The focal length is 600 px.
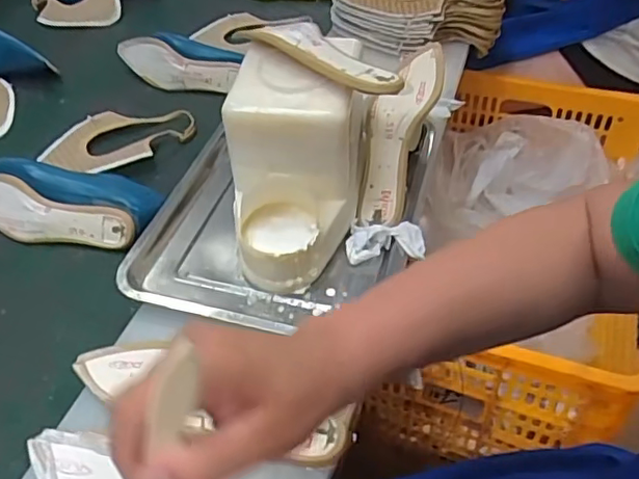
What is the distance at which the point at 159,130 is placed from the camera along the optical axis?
95.1 cm

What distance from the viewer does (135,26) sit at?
1.268m

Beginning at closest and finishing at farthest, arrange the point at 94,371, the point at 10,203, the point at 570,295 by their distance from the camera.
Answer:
the point at 570,295
the point at 94,371
the point at 10,203

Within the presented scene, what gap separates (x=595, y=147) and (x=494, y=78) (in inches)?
8.77

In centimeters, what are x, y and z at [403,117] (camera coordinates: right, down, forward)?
(9.8, -14.5, 70.8)

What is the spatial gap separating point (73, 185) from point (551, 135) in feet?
2.809

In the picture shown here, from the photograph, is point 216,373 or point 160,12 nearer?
point 216,373

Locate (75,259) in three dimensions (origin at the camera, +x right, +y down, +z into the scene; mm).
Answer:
(-318, 24, 765)

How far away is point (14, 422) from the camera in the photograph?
595mm

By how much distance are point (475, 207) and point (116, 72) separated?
0.704 metres

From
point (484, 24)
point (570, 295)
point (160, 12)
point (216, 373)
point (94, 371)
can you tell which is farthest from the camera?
point (160, 12)

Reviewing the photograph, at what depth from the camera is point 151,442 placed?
0.261 m

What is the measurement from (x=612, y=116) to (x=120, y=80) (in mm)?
902

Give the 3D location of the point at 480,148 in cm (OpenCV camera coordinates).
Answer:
(32.4, -18.9, 123.1)

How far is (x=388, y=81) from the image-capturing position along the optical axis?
1.885 feet

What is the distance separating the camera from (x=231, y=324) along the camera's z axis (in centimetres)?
60.1

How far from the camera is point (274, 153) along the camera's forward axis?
2.029ft

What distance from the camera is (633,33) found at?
1.083m

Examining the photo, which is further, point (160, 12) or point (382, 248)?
point (160, 12)

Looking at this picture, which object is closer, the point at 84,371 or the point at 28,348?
the point at 84,371

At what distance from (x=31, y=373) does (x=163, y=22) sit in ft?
3.057

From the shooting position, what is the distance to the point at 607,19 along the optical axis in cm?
108.4

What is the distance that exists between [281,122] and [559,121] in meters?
0.732
